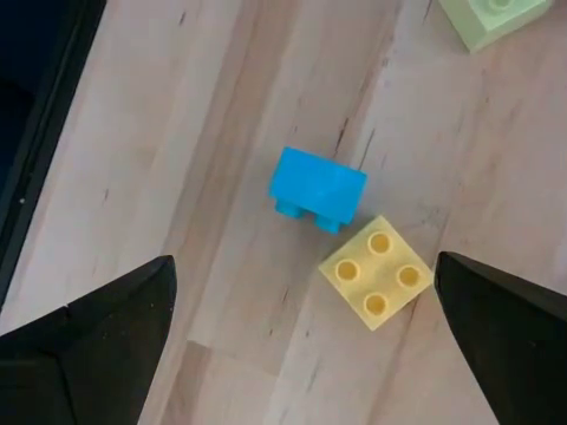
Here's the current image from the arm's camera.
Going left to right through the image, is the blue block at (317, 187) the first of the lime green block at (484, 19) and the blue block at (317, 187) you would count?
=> yes
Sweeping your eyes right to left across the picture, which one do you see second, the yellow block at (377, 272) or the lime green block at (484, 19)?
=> the yellow block
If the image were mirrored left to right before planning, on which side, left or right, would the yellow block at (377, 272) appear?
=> left
